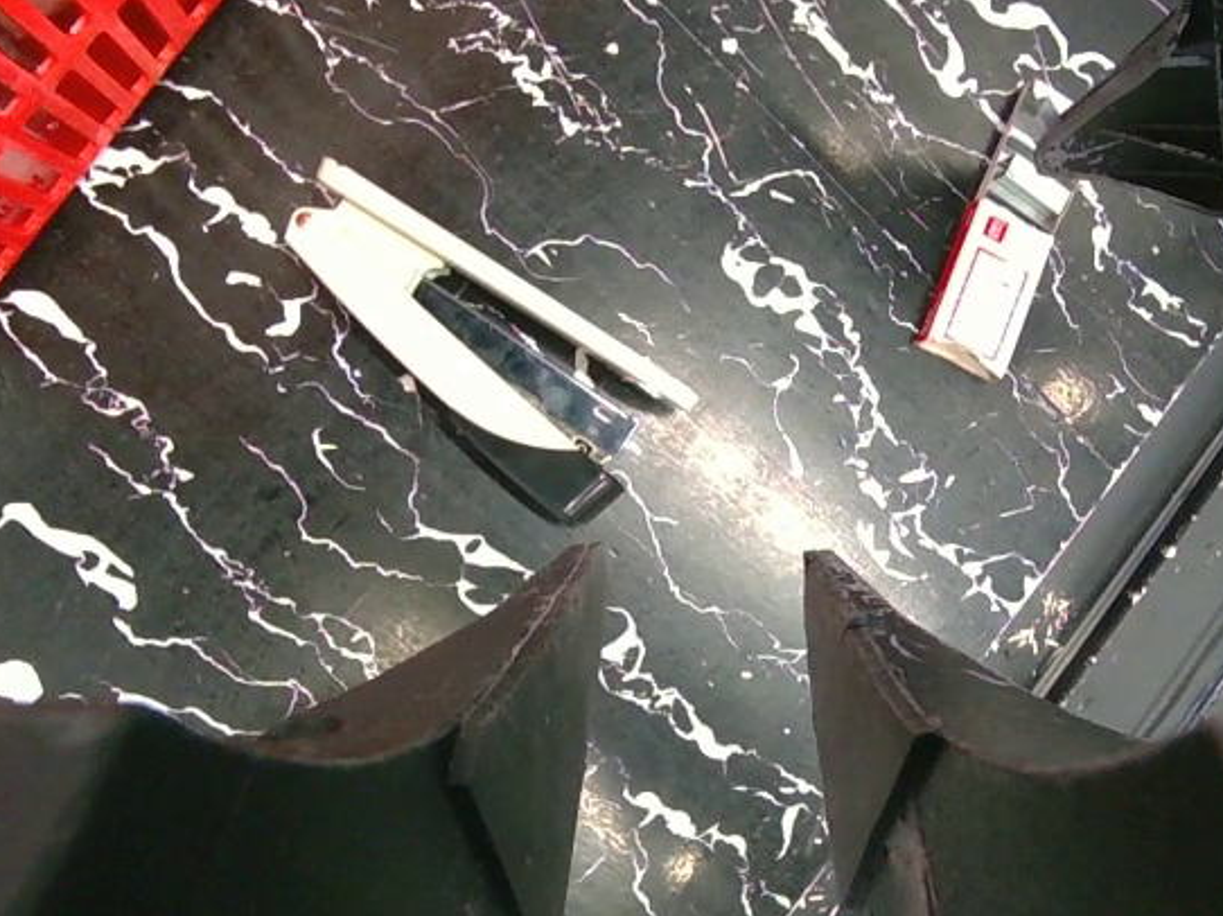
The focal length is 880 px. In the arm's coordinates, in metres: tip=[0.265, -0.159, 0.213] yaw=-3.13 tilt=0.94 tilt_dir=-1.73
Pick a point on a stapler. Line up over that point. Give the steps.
Stapler: pixel (429, 296)
Where the gripper would land: (588, 532)
Offset right in the picture ≈ -0.060 m
Offset up in the picture ≈ 0.086 m
Picture right, in the arm's axes = (cos(yaw), sin(yaw)) = (cos(-3.13), sin(-3.13)) = (-1.000, -0.012)
Picture up, in the arm's axes = (-sin(yaw), cos(yaw)) = (0.012, -1.000)
Move = offset right × picture right + offset up × picture up = -0.060 × (-1.000, -0.012) + 0.086 × (0.012, -1.000) = (0.061, -0.085) m
Goal = tip + move = (0.265, -0.159) + (0.061, -0.085) = (0.326, -0.244) m
Length of the move = √(0.061² + (-0.085)²) = 0.105 m
Lined up already (within 0.02 m)? 0.105 ≥ 0.02, so no
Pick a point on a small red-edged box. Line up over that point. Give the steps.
Small red-edged box: pixel (971, 330)
Where the gripper would land: (588, 532)
Offset right in the picture ≈ 0.160 m
Offset up in the picture ≈ 0.086 m
Picture right, in the arm's axes = (cos(yaw), sin(yaw)) = (cos(-3.13), sin(-3.13)) = (-1.000, -0.012)
Picture up, in the arm's axes = (-sin(yaw), cos(yaw)) = (0.012, -1.000)
Move = offset right × picture right + offset up × picture up = 0.160 × (-1.000, -0.012) + 0.086 × (0.012, -1.000) = (-0.159, -0.088) m
Goal = tip + move = (0.265, -0.159) + (-0.159, -0.088) = (0.106, -0.247) m
Length of the move = √((-0.159)² + (-0.088)²) = 0.182 m
Lined up already (within 0.02 m)? 0.182 ≥ 0.02, so no
